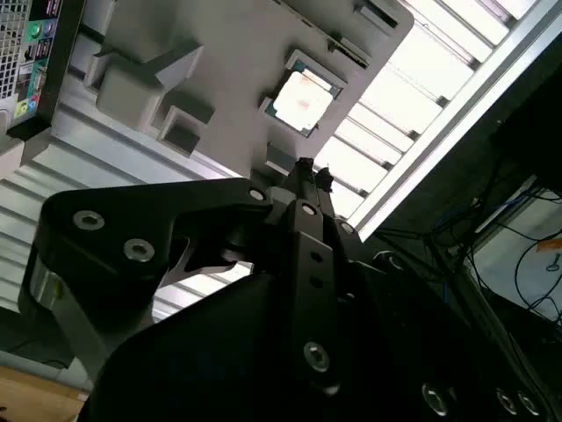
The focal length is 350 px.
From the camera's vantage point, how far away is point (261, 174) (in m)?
0.366

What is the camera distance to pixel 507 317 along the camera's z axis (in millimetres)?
1619

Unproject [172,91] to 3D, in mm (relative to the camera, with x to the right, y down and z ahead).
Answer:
(-99, -109, 322)

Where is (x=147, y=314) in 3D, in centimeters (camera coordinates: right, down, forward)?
(-2.9, 2.3, 7.6)

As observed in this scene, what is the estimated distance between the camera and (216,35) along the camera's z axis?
0.972 feet

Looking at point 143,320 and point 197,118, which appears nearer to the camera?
point 143,320

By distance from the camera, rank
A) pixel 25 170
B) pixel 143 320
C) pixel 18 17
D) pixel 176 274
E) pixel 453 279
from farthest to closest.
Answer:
pixel 453 279 → pixel 25 170 → pixel 18 17 → pixel 176 274 → pixel 143 320

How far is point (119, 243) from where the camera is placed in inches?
2.91

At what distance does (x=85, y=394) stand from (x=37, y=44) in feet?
2.800

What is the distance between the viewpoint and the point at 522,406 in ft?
0.257

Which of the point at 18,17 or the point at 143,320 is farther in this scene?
the point at 18,17

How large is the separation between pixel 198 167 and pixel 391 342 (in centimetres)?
32.6

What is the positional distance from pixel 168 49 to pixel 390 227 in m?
1.255

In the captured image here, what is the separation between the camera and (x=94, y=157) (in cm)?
36.7

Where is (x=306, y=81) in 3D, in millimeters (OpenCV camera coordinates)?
(23, -111, 302)

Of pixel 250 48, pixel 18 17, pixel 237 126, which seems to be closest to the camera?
pixel 18 17

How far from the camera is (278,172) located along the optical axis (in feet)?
1.193

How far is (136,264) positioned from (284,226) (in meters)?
0.052

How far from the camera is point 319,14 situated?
286mm

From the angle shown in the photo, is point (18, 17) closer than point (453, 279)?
Yes

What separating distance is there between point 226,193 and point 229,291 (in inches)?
1.50

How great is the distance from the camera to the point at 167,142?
0.309 meters

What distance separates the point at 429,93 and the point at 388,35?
0.080 metres
